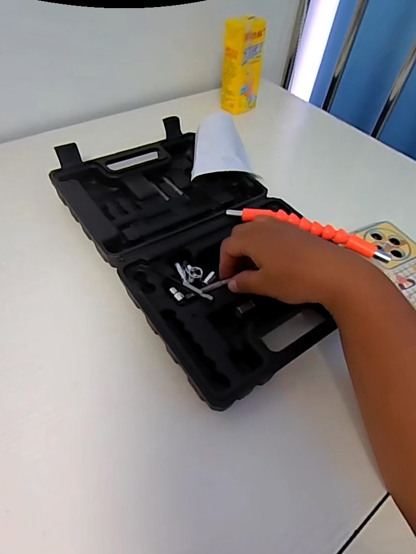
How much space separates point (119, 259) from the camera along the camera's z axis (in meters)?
0.334

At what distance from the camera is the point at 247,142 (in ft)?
2.808

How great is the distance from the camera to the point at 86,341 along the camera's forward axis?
31.7 centimetres

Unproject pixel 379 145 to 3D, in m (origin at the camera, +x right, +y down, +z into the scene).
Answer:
(0.293, -0.226, 0.599)

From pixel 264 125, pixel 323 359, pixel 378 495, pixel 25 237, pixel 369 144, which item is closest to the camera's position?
pixel 378 495

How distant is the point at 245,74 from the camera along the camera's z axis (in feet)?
1.881

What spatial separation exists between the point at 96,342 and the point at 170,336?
0.077 meters

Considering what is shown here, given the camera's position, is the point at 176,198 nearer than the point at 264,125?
Yes

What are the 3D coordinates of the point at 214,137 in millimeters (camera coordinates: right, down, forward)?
(8, -180, 452)

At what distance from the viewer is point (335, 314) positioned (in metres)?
0.263

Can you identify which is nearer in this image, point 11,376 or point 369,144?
point 11,376

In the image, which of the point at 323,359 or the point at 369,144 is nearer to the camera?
the point at 323,359

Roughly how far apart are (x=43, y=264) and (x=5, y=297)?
0.168 feet

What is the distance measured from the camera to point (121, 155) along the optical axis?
45.4cm

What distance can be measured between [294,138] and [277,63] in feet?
0.549

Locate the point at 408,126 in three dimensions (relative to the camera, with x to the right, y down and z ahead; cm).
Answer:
(39.2, -29.5, 68.5)

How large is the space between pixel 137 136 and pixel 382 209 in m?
0.486

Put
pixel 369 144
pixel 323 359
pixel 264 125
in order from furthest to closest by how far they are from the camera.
pixel 264 125 > pixel 369 144 > pixel 323 359

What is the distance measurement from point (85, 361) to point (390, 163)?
0.581m

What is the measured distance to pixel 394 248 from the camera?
1.307ft

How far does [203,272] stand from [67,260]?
0.495 ft

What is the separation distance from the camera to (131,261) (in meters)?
0.337

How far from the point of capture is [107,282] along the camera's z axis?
36.0cm
